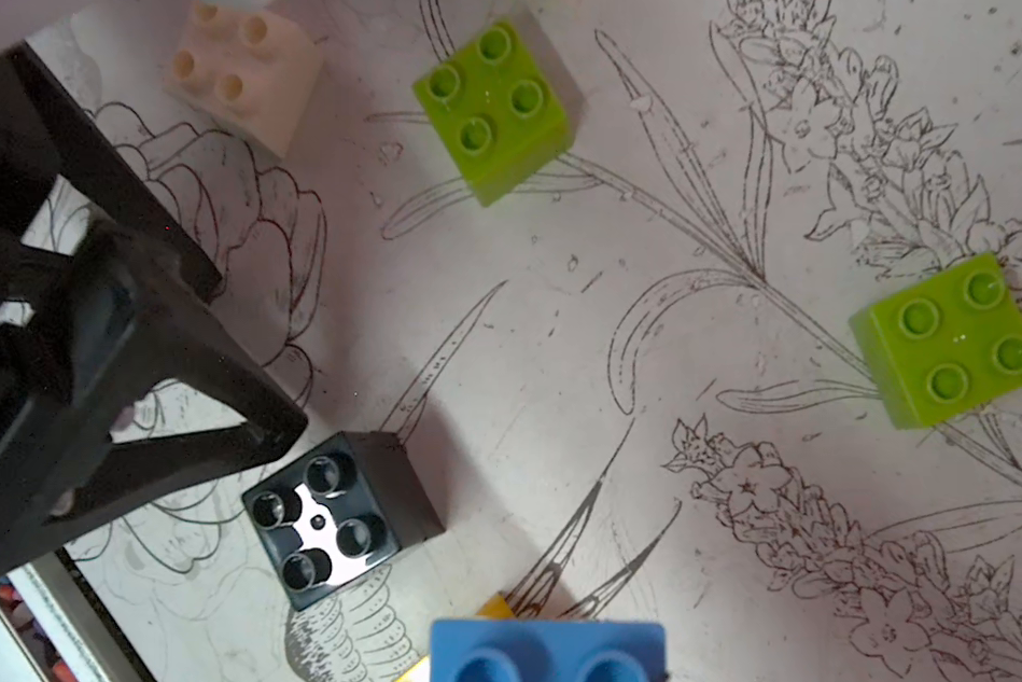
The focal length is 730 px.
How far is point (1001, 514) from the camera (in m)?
0.194
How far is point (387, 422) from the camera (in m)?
0.217
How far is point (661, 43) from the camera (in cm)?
20.7
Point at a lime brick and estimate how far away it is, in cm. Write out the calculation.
Pixel: (945, 336)
Opposite edges: (918, 284), (975, 407)
Size in the image = √((975 − 918)² + (407 − 284)²) = 136 px
True size ≈ 3.1 cm
Depth = focal length × true size ÷ size in the image = 730 × 3.1 ÷ 136 = 16.6 cm
